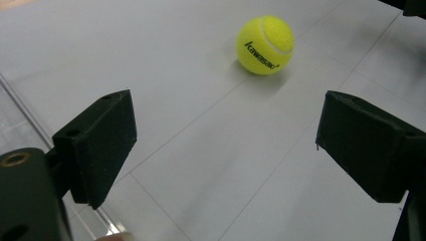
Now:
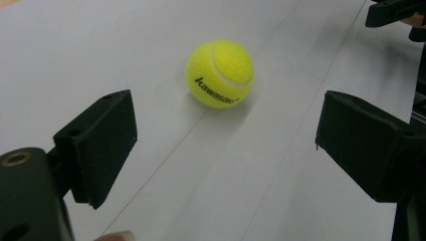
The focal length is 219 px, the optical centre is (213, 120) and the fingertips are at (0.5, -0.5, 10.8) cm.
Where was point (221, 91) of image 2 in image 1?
[266, 55]
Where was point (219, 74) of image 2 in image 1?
[267, 40]
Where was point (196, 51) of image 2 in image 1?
[248, 23]
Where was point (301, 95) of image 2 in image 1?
[332, 78]
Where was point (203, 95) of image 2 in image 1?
[249, 58]
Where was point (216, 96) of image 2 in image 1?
[261, 59]
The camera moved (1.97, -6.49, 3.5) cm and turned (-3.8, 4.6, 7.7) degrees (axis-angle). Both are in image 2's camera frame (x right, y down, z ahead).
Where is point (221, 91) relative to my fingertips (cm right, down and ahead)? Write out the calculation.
Same point in image 1: (266, 55)
Lens distortion: small
Corrected for the turn = (266, 55) rotated by (3.8, -4.6, -7.7) degrees = (239, 35)
Disparity in y = 35 − 91 = -56 px
Pixels from centre = 35 − 120 = -85 px
Depth = (focal length × move down − pixels from centre × move ahead) / disparity = (219 × (-6.49) − (-85) × 3.5) / (-56) = (-1421.31 − (-297.5)) / (-56) = -1123.81 / (-56) = 20.1 cm
Right of the camera = (x − centre x) × depth / focal length = (221 − 213) × 20.1 / 219 = 0.7 cm
Down from the camera = (y − centre y) × depth / focal length = (91 − 120) × 20.1 / 219 = -2.7 cm
From the fingertips = (right, down, depth) − fingertips = (0.7, -2.7, 20.1) − (0.5, -0.5, 10.8) = (0.2, -2.2, 9.3) cm
Between the fingers? no
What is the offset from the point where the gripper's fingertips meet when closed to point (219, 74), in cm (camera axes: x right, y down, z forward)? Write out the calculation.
Same point in image 1: (267, 40)
Lens distortion: small
Corrected for the turn = (267, 40) rotated by (3.8, -4.6, -7.7) degrees = (238, 19)
Disparity in y = 19 − 74 = -55 px
Pixels from centre = 19 − 120 = -101 px
Depth = (focal length × move down − pixels from centre × move ahead) / disparity = (219 × (-6.49) − (-101) × 3.5) / (-55) = (-1421.31 − (-353.5)) / (-55) = -1067.81 / (-55) = 19.4 cm
Right of the camera = (x − centre x) × depth / focal length = (219 − 213) × 19.4 / 219 = 0.5 cm
Down from the camera = (y − centre y) × depth / focal length = (74 − 120) × 19.4 / 219 = -4.1 cm
From the fingertips = (right, down, depth) − fingertips = (0.5, -4.1, 19.4) − (0.5, -0.5, 10.8) = (0.0, -3.6, 8.6) cm
Between the fingers? no
